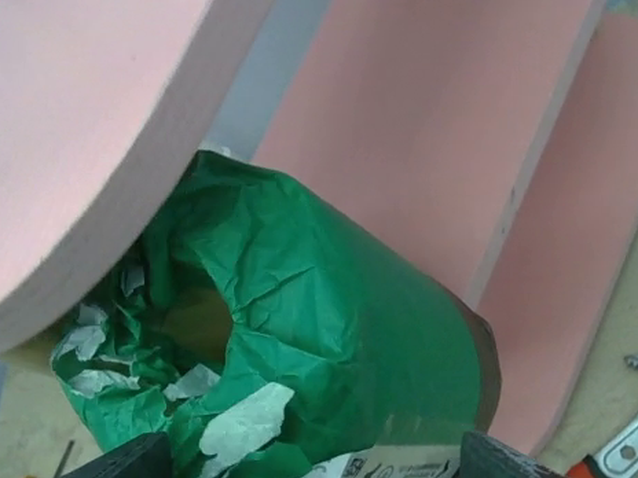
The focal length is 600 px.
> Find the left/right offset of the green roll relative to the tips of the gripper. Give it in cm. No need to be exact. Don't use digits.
one centimetre left
